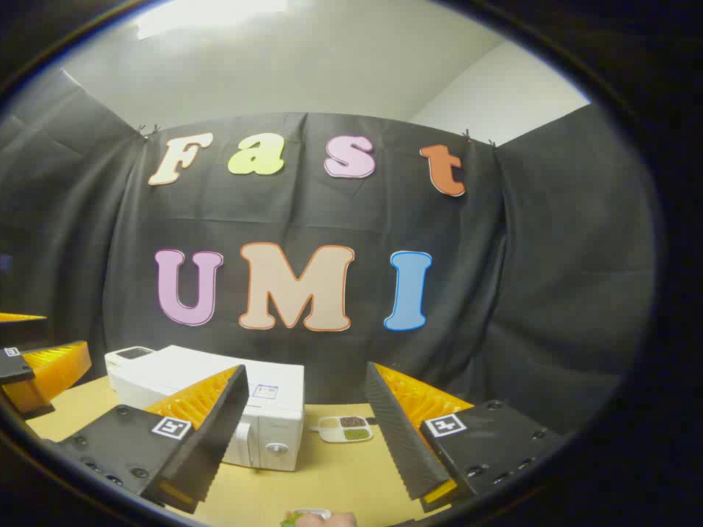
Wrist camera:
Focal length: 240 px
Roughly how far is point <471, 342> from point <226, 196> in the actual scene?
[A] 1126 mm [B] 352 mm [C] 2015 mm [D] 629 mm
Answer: A
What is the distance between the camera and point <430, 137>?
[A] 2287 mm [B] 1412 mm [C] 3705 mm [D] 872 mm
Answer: D
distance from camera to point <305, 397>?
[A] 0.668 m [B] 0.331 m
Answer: A
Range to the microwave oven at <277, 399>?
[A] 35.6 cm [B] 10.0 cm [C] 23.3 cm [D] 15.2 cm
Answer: A
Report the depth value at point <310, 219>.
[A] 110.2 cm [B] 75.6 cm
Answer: B
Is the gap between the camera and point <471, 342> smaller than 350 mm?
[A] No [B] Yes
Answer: A
